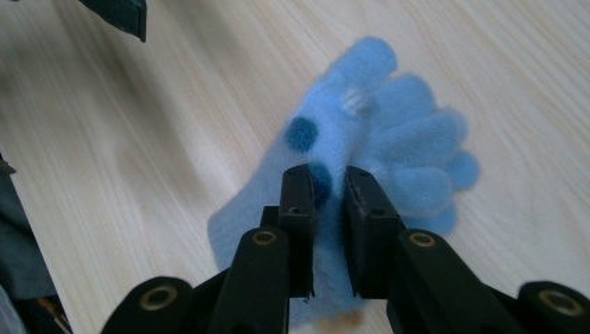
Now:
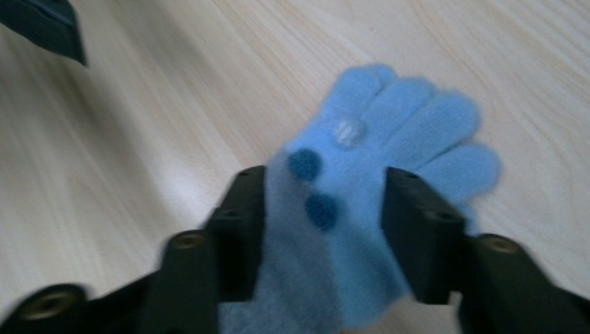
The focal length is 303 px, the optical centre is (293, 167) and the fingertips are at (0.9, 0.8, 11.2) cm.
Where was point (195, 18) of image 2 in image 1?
[231, 19]
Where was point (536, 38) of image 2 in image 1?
[519, 66]
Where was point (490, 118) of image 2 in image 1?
[475, 130]
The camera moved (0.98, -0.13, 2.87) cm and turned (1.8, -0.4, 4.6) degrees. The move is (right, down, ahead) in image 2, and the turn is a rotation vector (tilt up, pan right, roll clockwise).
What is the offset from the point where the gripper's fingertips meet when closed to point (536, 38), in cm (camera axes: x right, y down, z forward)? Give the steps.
Same point in image 1: (519, 66)
Lens distortion: small
With the camera's turn undone = (519, 66) rotated by (-1.8, 0.4, -4.6) degrees = (511, 58)
Shift in x = 511 - 536 = -25 px
Pixels from centre = 511 - 293 = 218 px
Depth = (focal length · move right - pixels from centre · move ahead) / shift = (303 · 0.98 - 218 · 2.87) / (-25) = (296.94 - 625.66) / (-25) = -328.72 / (-25) = 13.1 cm
Right of the camera = (x - centre x) · depth / focal length = (536 - 293) · 13.1 / 303 = 10.5 cm
Down from the camera = (y - centre y) · depth / focal length = (38 - 167) · 13.1 / 303 = -5.6 cm
Offset = (right, down, depth) - fingertips = (10.5, -5.6, 13.1) - (0.9, 0.8, 11.2) = (9.6, -6.4, 1.9) cm
Is that point where the fingertips would close? no
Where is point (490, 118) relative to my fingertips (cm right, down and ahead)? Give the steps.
Same point in image 1: (475, 130)
Lens distortion: small
With the camera's turn undone = (475, 130) rotated by (-1.8, 0.4, -4.6) degrees = (474, 125)
Shift in x = 474 - 490 = -16 px
Pixels from centre = 474 - 293 = 181 px
Depth = (focal length · move right - pixels from centre · move ahead) / shift = (303 · 0.98 - 181 · 2.87) / (-16) = (296.94 - 519.47) / (-16) = -222.53 / (-16) = 13.9 cm
Right of the camera = (x - centre x) · depth / focal length = (490 - 293) · 13.9 / 303 = 9.0 cm
Down from the camera = (y - centre y) · depth / focal length = (118 - 167) · 13.9 / 303 = -2.2 cm
Offset = (right, down, depth) - fingertips = (9.0, -2.2, 13.9) - (0.9, 0.8, 11.2) = (8.1, -3.0, 2.7) cm
Is that point where the fingertips would close? no
